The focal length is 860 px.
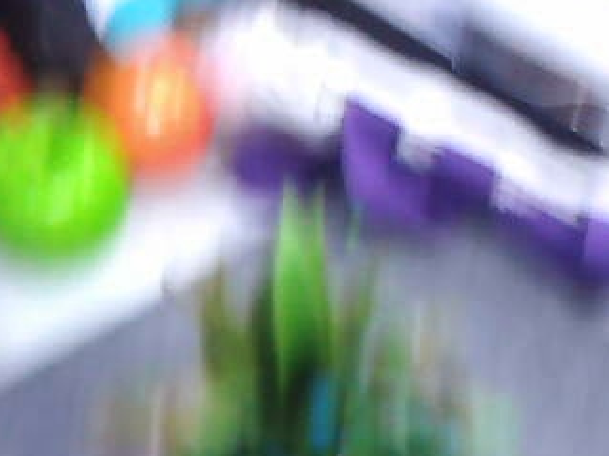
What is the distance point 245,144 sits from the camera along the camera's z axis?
511 mm

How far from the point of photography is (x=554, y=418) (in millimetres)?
405

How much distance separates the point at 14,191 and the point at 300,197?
0.506 ft

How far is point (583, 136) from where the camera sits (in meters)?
0.508

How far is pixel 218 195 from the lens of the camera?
1.720 ft

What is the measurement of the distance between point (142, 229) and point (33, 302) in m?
0.077

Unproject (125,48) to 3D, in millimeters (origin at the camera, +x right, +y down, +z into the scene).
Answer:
(-109, -108, 544)

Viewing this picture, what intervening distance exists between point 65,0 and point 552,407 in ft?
1.151

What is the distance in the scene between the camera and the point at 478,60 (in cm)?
53.8

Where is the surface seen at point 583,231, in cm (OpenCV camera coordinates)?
(14.2, 0.2, 44.2)

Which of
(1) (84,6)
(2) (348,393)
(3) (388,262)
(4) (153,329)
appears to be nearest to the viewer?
(2) (348,393)

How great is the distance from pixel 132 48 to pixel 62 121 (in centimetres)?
10.4

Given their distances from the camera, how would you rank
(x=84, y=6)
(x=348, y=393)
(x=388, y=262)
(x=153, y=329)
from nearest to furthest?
(x=348, y=393) → (x=153, y=329) → (x=388, y=262) → (x=84, y=6)

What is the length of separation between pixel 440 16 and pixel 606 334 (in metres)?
0.235

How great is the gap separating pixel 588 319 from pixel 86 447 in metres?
0.258

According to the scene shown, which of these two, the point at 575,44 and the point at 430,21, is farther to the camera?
the point at 430,21

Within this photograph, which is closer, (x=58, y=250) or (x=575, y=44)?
(x=58, y=250)

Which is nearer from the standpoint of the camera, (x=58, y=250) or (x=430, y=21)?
(x=58, y=250)

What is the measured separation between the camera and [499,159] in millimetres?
462

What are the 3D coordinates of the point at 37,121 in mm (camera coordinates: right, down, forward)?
(-138, -55, 459)

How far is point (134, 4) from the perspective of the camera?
560 mm

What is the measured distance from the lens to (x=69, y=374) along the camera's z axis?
15.60 inches

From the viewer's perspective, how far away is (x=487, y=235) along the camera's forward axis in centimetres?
47.4
